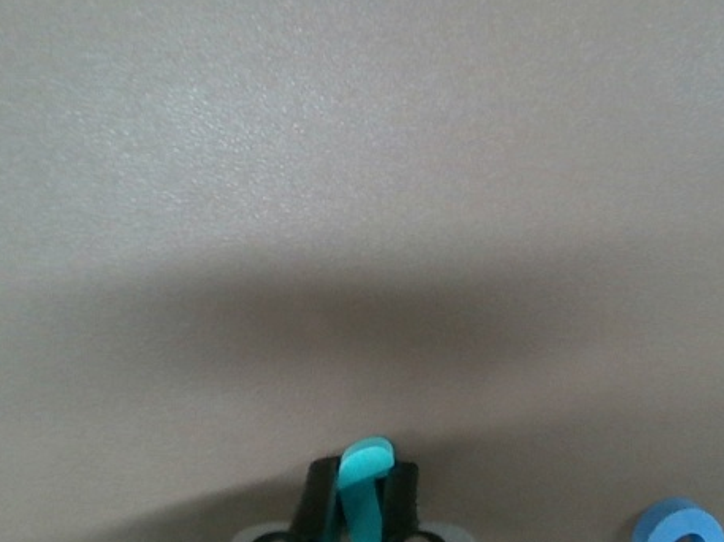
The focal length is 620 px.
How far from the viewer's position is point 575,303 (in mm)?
164

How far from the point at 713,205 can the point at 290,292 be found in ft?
0.39

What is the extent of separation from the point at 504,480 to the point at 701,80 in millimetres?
123

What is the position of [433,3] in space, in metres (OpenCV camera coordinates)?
(0.018, -0.069, 0.156)

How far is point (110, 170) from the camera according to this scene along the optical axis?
153 millimetres

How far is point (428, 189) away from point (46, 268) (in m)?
0.10

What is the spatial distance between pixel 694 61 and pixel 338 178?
10.3 cm

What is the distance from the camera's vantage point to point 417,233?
0.524ft

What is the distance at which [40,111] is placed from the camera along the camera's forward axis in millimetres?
151

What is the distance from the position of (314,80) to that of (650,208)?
9.7 cm

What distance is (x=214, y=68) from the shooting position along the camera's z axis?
153mm

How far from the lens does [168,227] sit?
155 mm

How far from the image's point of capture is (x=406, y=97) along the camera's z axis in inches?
6.18

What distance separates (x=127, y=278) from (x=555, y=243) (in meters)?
0.11

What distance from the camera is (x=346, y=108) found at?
156 millimetres

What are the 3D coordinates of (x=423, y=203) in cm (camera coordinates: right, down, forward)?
(1.6, -1.8, 15.9)

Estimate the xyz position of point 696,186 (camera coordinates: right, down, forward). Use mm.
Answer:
(93, -24, 165)

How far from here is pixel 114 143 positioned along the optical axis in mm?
153
